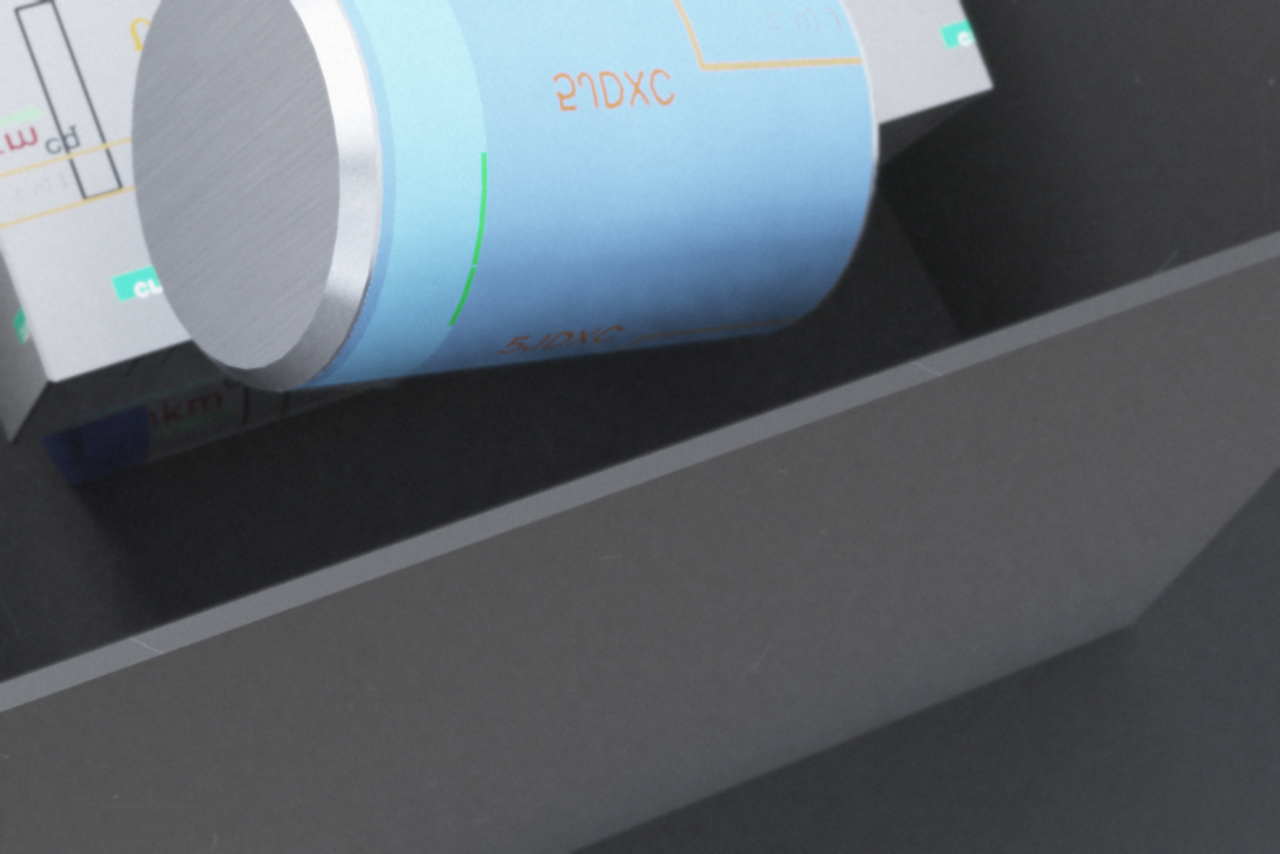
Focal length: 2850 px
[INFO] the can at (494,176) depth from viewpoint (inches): 17
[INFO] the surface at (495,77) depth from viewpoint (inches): 17
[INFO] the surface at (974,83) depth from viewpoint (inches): 23
